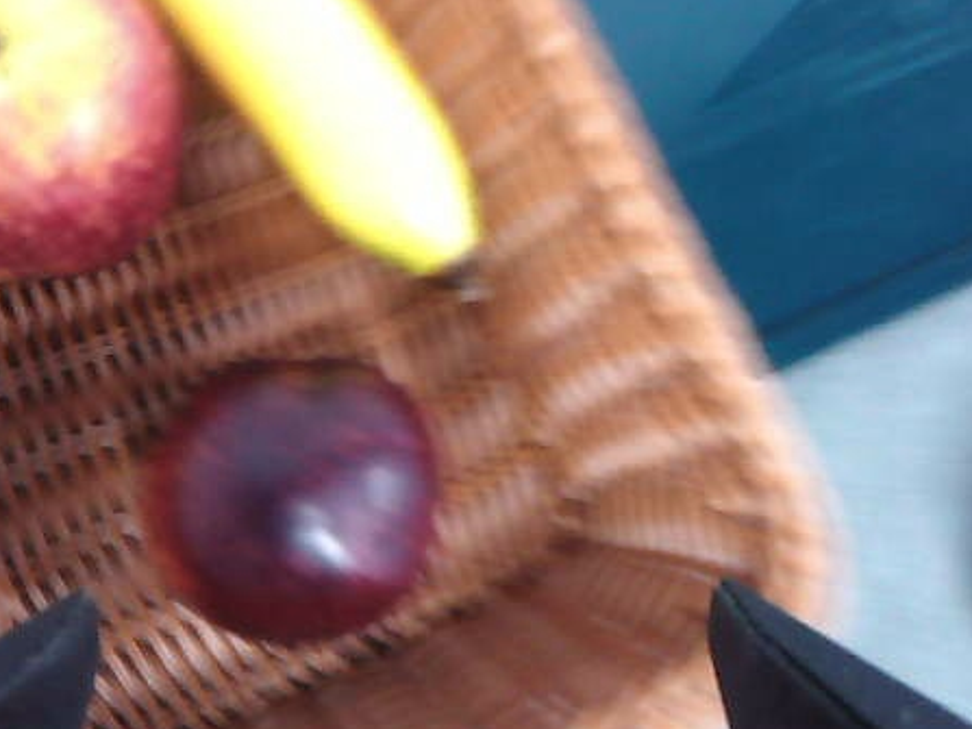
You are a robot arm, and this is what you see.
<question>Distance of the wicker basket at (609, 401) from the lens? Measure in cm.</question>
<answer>22.8 cm</answer>
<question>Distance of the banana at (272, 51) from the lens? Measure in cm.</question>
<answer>21.6 cm</answer>
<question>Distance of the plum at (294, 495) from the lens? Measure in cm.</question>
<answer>17.4 cm</answer>
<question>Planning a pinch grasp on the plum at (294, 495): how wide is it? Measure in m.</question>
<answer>0.056 m</answer>
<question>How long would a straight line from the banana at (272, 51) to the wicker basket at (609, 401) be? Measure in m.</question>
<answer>0.109 m</answer>
